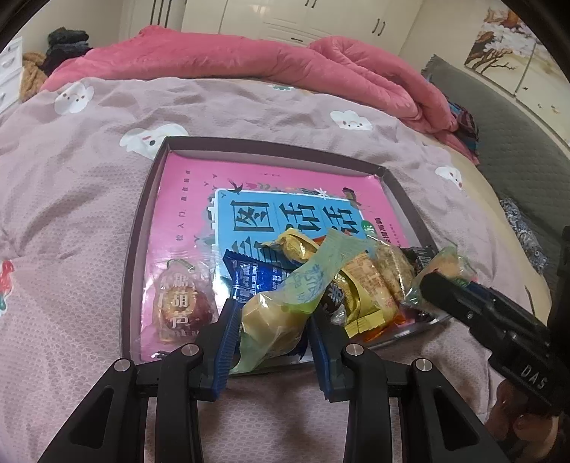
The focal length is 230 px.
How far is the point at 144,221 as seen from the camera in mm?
161

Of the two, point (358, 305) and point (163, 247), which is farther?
point (163, 247)

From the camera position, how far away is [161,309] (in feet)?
0.373

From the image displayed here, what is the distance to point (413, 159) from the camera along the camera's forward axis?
16.01 inches

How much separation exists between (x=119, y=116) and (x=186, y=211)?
23.2cm

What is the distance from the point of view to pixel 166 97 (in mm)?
295

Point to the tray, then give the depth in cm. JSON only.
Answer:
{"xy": [136, 229], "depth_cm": 14.5}

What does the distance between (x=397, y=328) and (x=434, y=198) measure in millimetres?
278

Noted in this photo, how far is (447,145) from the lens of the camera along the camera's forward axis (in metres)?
1.003

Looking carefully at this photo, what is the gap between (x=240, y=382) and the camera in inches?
4.97

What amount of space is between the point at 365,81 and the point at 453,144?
0.807 metres

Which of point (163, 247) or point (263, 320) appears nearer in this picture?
point (263, 320)

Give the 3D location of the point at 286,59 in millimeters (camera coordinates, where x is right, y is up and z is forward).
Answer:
(10, 495, 533)

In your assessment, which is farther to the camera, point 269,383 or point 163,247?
point 163,247

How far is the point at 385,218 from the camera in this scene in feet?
0.918

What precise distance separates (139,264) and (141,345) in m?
0.058

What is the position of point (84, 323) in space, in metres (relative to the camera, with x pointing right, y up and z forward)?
(-0.137, -0.060, 0.105)

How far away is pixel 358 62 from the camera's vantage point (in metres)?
0.740
